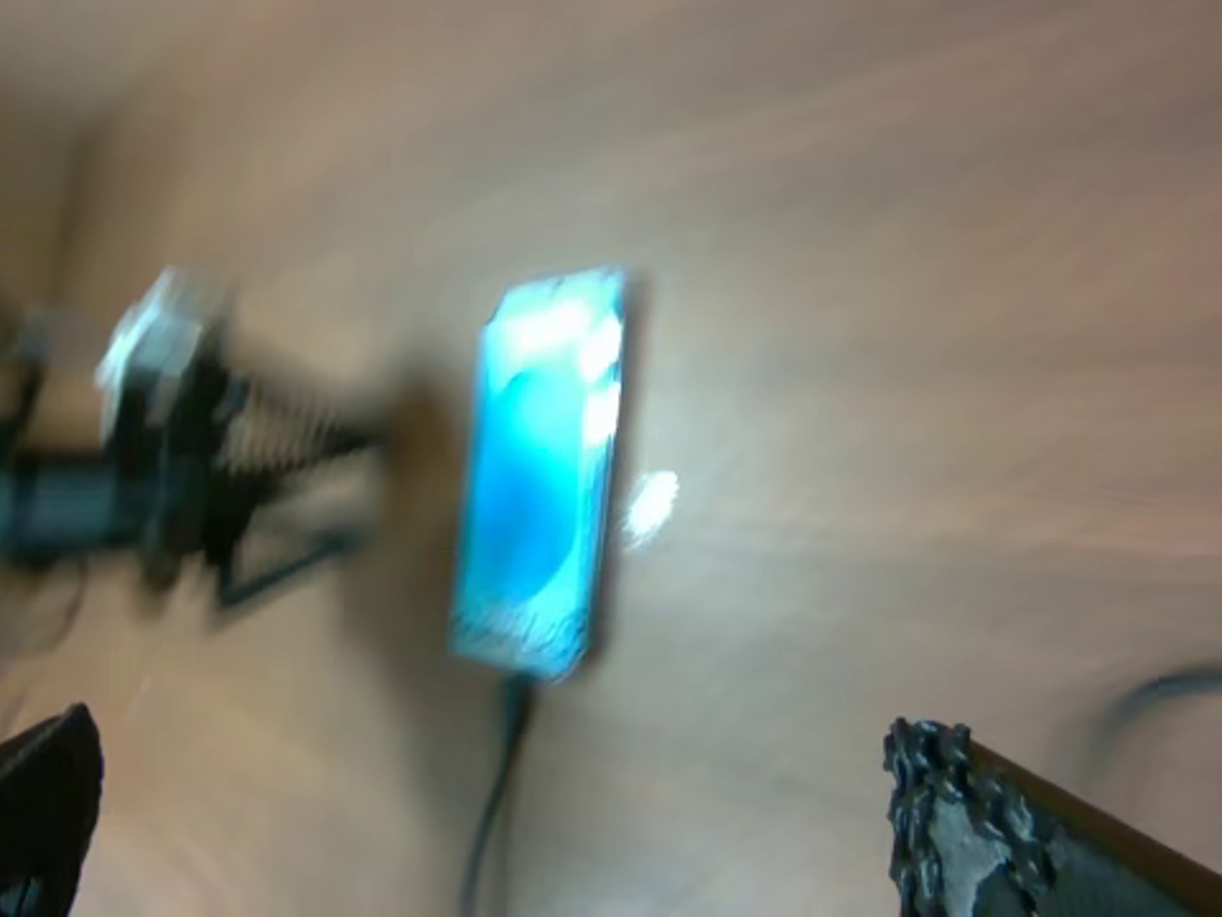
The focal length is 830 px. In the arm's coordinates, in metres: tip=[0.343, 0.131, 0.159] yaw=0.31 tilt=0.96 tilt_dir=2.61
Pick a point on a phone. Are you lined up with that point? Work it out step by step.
Phone: pixel (553, 332)
Where the gripper would land if lowered straight down: (948, 697)
Offset right in the image ≈ -0.126 m
Offset up in the image ≈ 0.134 m
Image right, in the arm's axes = (cos(yaw), sin(yaw)) = (cos(0.31), sin(0.31)) = (0.952, 0.305)
Image up, in the arm's axes = (-sin(yaw), cos(yaw)) = (-0.305, 0.952)
Move = offset right · image right + offset up · image up = -0.126 · (0.952, 0.305) + 0.134 · (-0.305, 0.952) = (-0.161, 0.089) m
Target = tip + move = (0.343, 0.131) + (-0.161, 0.089) = (0.182, 0.220) m
Distance to move = √((-0.161)² + 0.089²) = 0.184 m
Lined up (within 0.02 m)? 0.184 ≥ 0.02, so no
